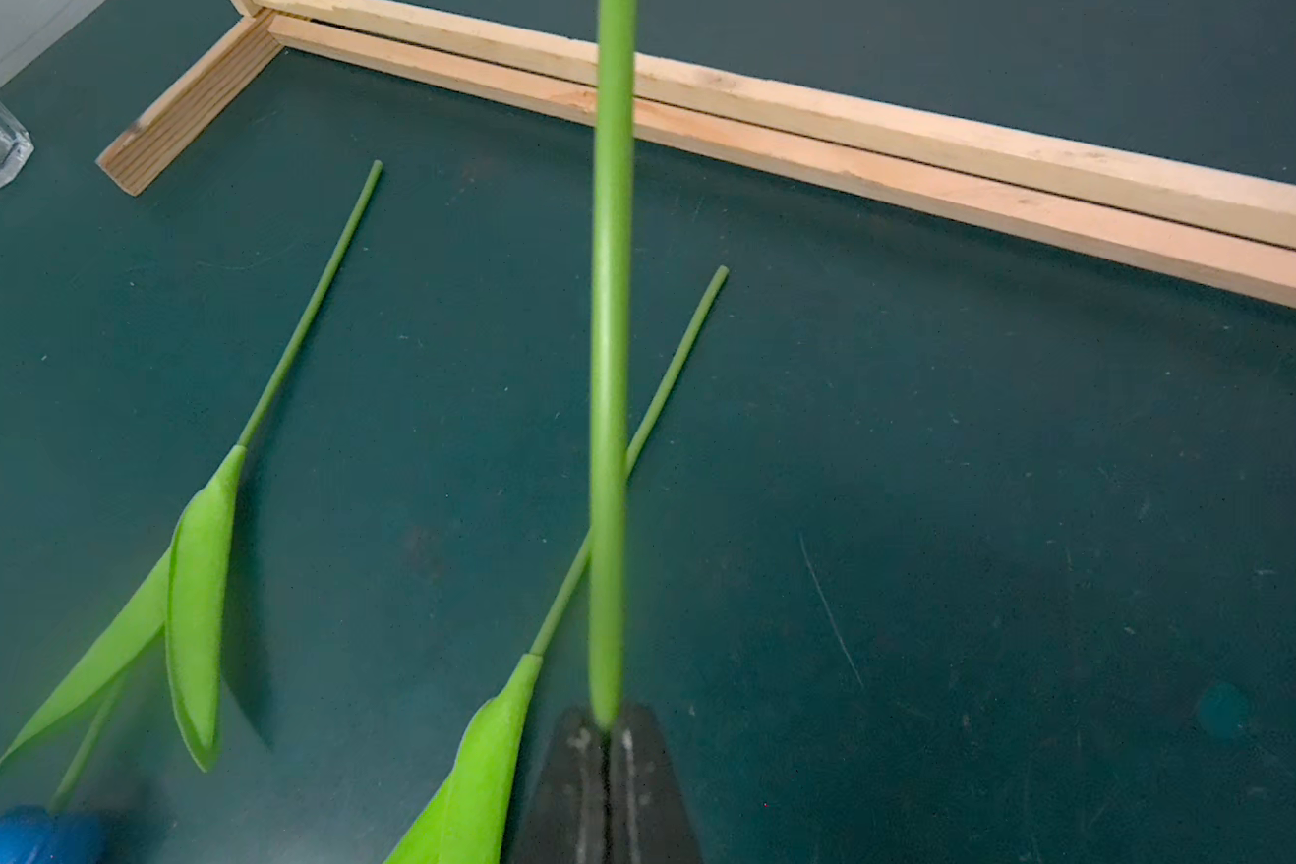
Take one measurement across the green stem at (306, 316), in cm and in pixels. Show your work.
True size ≈ 15.9 cm
Edge pixels: (244, 445), (381, 164)
Apparent size = √((381 − 244)² + (445 − 164)²) = 313 px
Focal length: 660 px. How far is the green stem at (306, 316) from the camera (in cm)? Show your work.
Depth = focal length × true size ÷ apparent size = 660 × 15.9 ÷ 313 = 33.5 cm
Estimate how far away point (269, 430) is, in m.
0.293
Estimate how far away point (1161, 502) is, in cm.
21.6
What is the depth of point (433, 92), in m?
0.396
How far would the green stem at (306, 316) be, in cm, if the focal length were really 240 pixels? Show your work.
Depth = focal length × true size ÷ apparent size = 240 × 15.9 ÷ 313 = 12.2 cm
